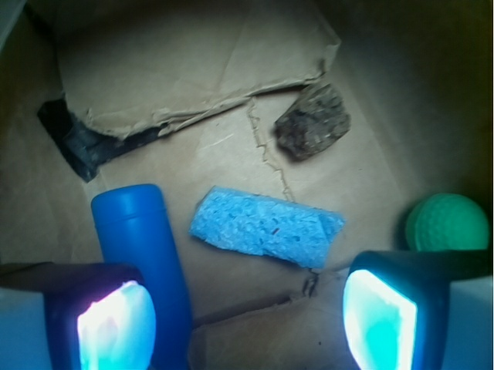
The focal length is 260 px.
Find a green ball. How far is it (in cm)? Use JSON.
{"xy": [448, 222], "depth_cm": 11.2}
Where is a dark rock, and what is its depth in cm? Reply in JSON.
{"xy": [312, 122], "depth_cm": 12.2}
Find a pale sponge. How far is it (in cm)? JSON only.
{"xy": [266, 227], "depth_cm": 11.9}
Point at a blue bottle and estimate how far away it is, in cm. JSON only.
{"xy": [143, 255], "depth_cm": 11.1}
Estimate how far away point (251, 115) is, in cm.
14.2
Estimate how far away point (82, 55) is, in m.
0.141
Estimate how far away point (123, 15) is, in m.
0.143
